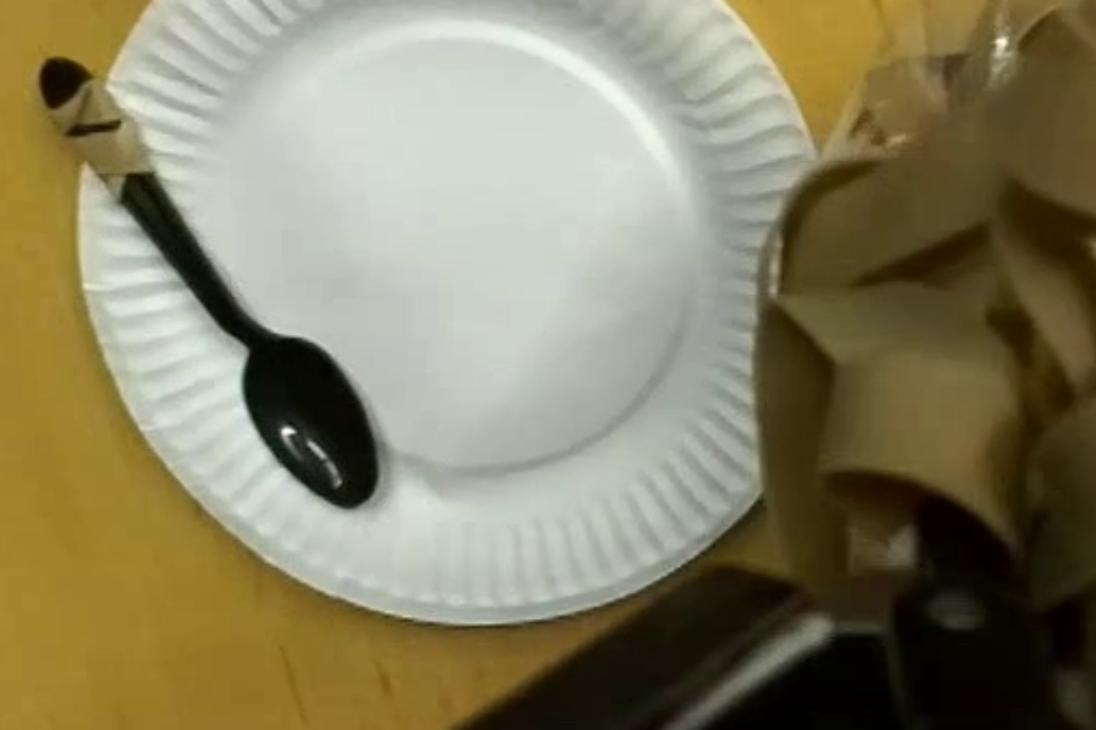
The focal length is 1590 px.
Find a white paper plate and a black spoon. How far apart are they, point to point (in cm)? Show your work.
White paper plate: pixel (464, 107), depth ≈ 46.2 cm
Black spoon: pixel (302, 399), depth ≈ 48.5 cm
Gap across the image ≈ 10.1 cm
Depth gap = 48.5 − 46.2 = 2.3 cm
Straight-line distance = √(gap across the image² + depth gap²) = √(10.1² + 2.3²) = 10.4 cm
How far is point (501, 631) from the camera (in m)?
0.51
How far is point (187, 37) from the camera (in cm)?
45.6
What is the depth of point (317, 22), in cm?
45.6
